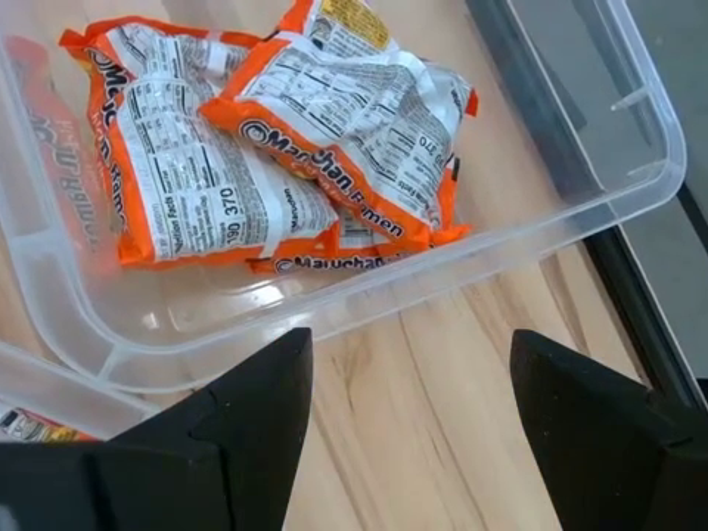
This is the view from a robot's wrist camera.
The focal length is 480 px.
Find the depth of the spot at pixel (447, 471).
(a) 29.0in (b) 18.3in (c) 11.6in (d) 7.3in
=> (c)
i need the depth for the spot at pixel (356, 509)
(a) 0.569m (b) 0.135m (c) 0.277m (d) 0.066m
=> (c)
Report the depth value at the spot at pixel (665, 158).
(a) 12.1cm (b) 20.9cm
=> (b)
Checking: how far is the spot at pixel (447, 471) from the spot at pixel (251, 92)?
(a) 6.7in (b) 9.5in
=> (b)
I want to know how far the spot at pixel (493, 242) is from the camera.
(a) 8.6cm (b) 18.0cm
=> (b)
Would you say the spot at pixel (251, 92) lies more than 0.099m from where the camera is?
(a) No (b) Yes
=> (b)
